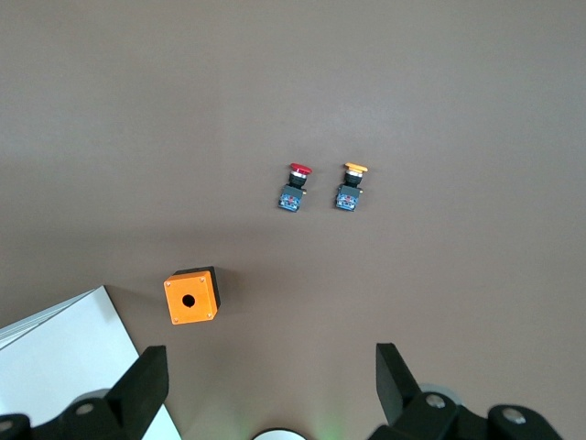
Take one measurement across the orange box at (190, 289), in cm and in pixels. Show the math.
Physical size ≈ 8.9 cm
Edge pixels: (187, 270), (197, 321)
Size in the image = sqrt((197 - 187)^2 + (321 - 270)^2) = 52 px
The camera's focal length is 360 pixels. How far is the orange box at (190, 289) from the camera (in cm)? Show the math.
Depth = focal length * physical size / size in the image = 360 * 8.9 / 52 = 61.6 cm
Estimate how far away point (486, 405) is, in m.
0.69
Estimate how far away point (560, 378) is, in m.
0.68
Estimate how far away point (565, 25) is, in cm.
57.4
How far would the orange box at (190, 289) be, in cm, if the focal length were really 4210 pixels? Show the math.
Depth = focal length * physical size / size in the image = 4210 * 8.9 / 52 = 720.6 cm
